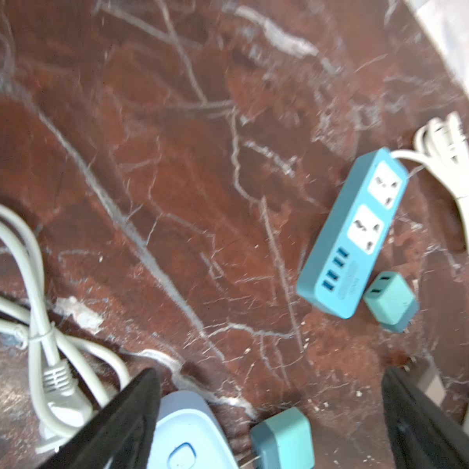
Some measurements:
Q: If this photo were rotated 180 degrees, which would then sit nearer the bottom edge, the teal plug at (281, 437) or the light-blue square socket block at (338, 267)?
A: the light-blue square socket block
Q: Reading the image from its top edge downward, does the teal plug come after the light-blue square socket block at (338, 267)?
A: yes
